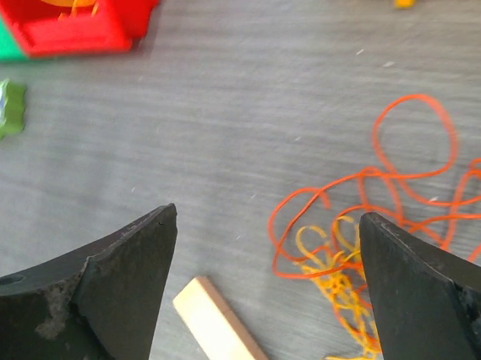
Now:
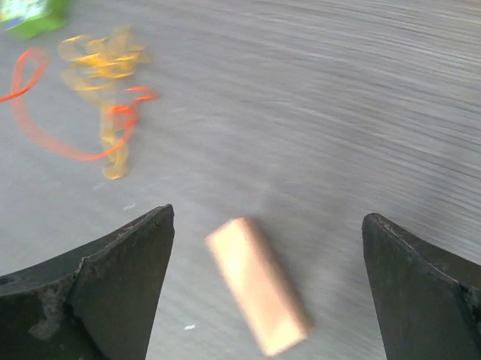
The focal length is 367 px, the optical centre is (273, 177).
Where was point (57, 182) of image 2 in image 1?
hidden
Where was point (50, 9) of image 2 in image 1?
[6, 117]
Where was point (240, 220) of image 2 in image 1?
[199, 278]
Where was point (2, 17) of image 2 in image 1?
out of view
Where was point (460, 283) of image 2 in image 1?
on the gripper
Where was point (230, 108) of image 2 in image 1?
[177, 180]
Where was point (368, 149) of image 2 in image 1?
[296, 198]
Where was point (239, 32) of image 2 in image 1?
[176, 113]
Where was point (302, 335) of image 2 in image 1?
out of view
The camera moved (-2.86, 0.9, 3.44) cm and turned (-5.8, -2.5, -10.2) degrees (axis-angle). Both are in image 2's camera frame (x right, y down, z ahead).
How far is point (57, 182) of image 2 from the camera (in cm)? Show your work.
Match in image 1: hidden, so can't triangulate
Depth ~ 29.5 cm
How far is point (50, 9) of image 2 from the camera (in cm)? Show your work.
Match in image 1: (6, 117)
Lens distortion: small
Corrected for the turn = (6, 117) rotated by (5.8, 2.5, 10.2) degrees = (41, 35)
Shift in y = 35 - 9 = 26 px
Pixels from centre = 35 - 177 = -142 px
Depth = (focal length * move down - pixels from centre * move ahead) / shift = (367 * 0.9 - (-142) * 3.44) / 26 = (330.3 - (-488.48)) / 26 = 818.78 / 26 = 31.5 cm
